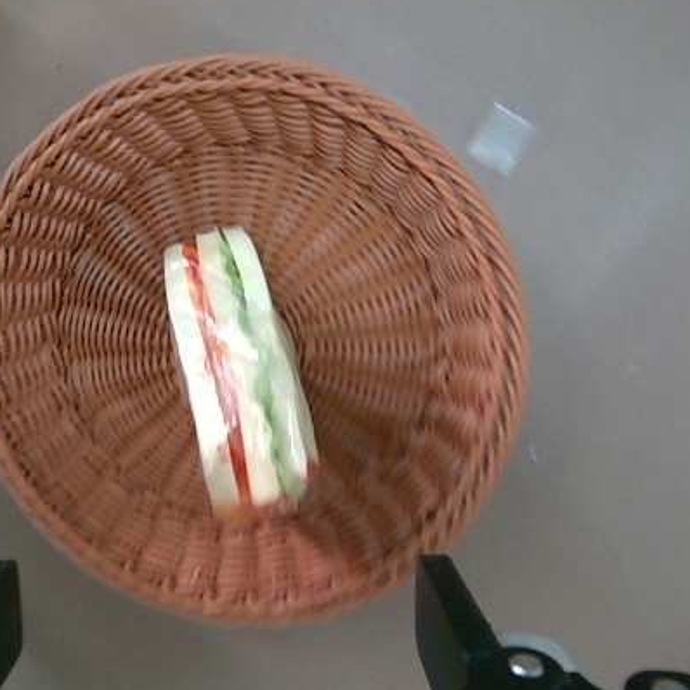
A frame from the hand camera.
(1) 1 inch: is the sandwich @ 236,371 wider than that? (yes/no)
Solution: yes
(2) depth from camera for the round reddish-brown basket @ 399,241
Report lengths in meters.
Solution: 0.369 meters
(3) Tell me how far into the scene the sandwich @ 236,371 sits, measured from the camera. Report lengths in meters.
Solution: 0.306 meters
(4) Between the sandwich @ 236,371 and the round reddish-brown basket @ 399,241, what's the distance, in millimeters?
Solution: 126 millimeters
